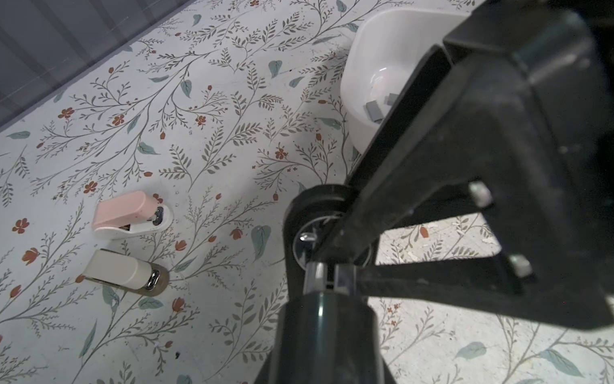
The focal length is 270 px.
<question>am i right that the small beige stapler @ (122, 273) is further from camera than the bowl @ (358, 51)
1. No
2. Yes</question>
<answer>1</answer>
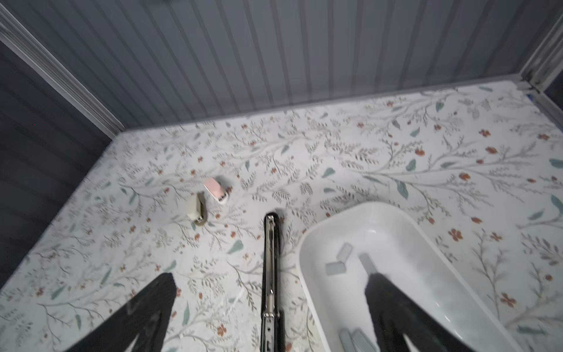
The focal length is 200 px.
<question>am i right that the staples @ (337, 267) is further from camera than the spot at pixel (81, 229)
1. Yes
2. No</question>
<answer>2</answer>
